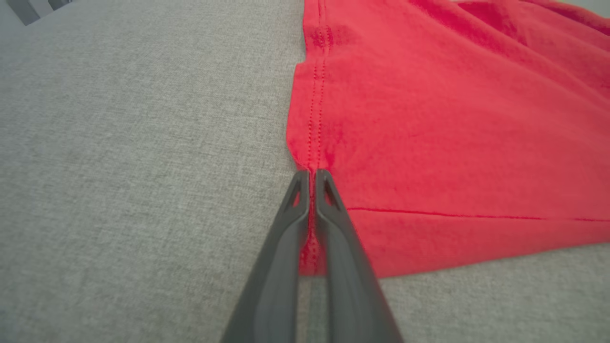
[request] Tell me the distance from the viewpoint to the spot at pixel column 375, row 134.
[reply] 12.7 cm
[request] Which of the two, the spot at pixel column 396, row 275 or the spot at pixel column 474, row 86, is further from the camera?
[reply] The spot at pixel column 474, row 86
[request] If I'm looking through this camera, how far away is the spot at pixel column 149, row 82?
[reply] 14.5 cm
